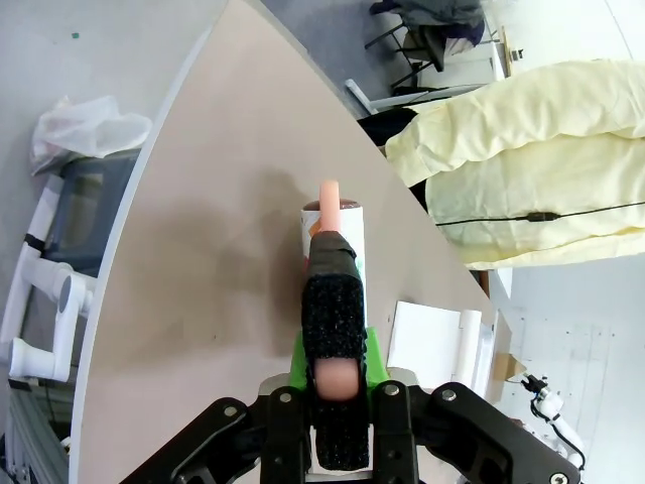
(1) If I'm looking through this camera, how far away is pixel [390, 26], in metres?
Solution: 2.539
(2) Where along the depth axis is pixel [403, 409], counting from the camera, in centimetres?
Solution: 9.7
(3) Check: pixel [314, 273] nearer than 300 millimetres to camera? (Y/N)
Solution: Y.
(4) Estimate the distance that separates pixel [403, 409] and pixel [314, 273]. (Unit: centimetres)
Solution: 4.9
